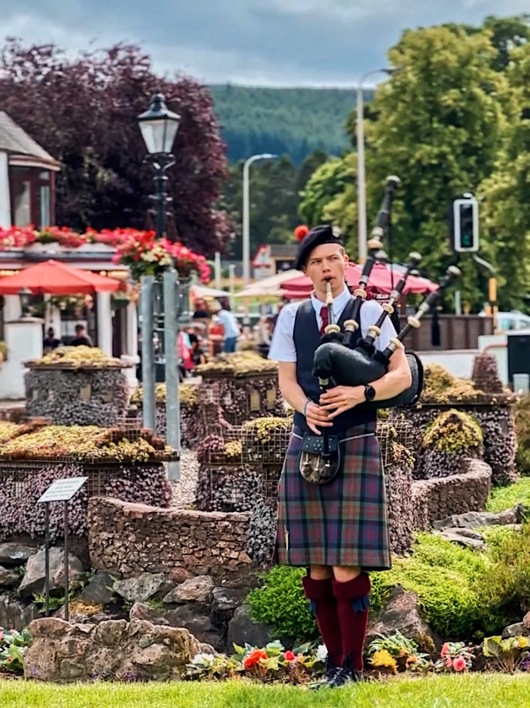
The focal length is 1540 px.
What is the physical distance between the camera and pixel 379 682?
23.0 ft

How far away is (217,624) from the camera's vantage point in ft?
30.8

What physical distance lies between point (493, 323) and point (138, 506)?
26.7 metres

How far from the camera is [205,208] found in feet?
185

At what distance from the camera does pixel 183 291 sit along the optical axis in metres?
16.4

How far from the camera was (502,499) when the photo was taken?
12750mm

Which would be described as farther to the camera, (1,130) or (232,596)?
(1,130)

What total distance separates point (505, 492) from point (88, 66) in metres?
43.7

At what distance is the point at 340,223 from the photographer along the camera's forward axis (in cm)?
6059

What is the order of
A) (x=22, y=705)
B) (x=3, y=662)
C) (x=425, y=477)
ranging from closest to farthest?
(x=22, y=705) → (x=3, y=662) → (x=425, y=477)

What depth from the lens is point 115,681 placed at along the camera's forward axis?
757 centimetres

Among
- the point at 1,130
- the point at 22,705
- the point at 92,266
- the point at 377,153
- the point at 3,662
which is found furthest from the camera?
the point at 377,153

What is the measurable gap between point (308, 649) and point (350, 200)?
175ft

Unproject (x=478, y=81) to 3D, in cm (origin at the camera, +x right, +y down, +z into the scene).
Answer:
(774, -987, 5591)

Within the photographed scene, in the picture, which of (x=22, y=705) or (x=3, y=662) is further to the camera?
(x=3, y=662)

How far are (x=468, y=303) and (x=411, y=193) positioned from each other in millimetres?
4604

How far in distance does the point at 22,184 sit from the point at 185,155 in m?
13.5

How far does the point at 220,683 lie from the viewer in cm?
716

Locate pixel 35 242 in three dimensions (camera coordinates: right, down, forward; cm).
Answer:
(-511, -248, 3434)

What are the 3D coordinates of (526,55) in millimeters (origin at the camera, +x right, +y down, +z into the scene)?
(6885, -7861, 40594)

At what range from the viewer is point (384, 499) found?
6980mm

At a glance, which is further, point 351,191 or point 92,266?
point 351,191

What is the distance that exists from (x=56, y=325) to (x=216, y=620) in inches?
1068
